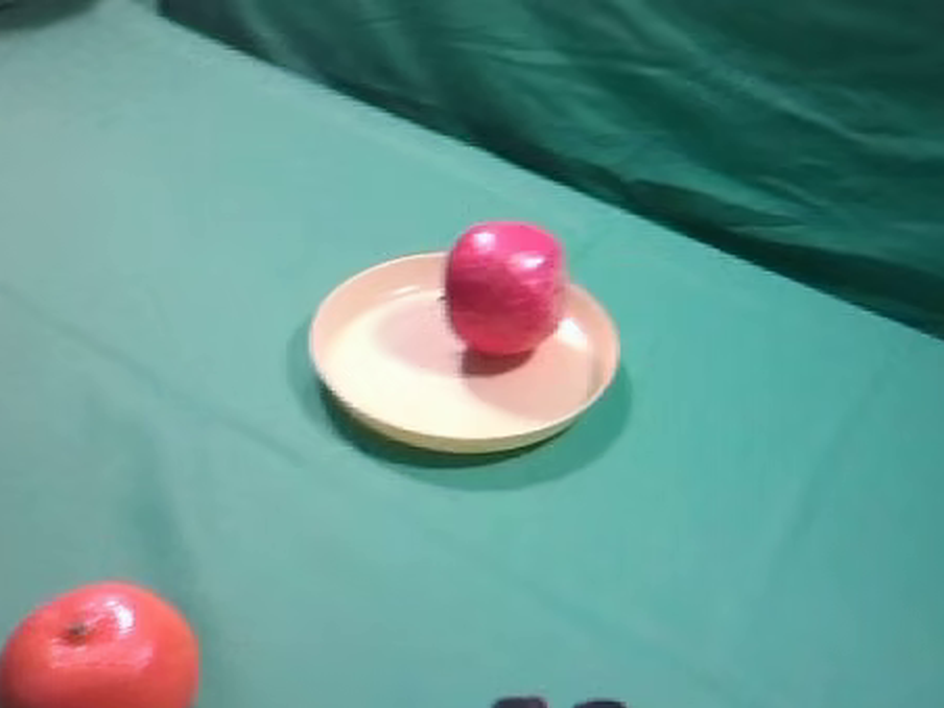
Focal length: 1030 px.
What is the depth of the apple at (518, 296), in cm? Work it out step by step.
Actual size ~ 7.2 cm
Opposite edges: (443, 296), (567, 296)
Size in pixels = 567 - 443 = 124 px
Distance from the camera = focal length * actual size / size in pixels = 1030 * 7.2 / 124 = 59.8 cm
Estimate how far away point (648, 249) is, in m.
0.762
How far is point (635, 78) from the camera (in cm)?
77.2
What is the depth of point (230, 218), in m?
0.734
